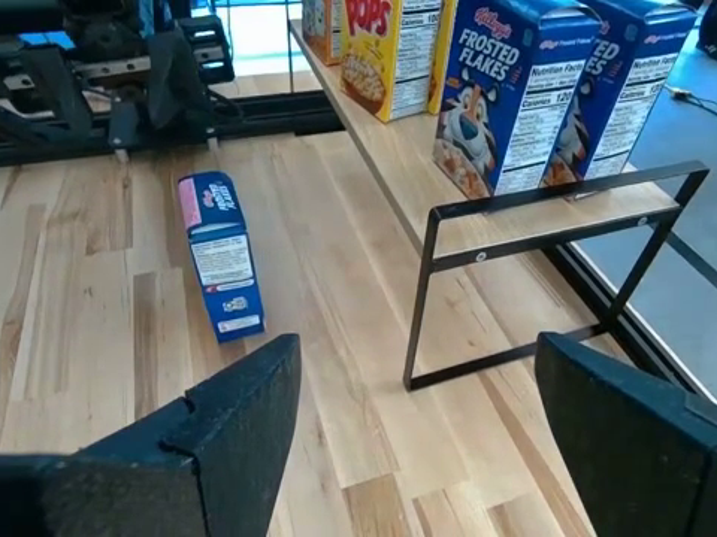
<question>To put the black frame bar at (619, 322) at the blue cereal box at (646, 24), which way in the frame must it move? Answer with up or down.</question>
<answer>up</answer>
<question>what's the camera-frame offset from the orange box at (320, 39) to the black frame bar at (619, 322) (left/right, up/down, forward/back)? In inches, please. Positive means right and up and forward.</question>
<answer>(10.8, -10.6, -1.0)</answer>
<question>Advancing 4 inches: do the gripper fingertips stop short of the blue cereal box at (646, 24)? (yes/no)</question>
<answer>yes</answer>
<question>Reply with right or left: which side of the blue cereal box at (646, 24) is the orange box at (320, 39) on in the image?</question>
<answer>left</answer>
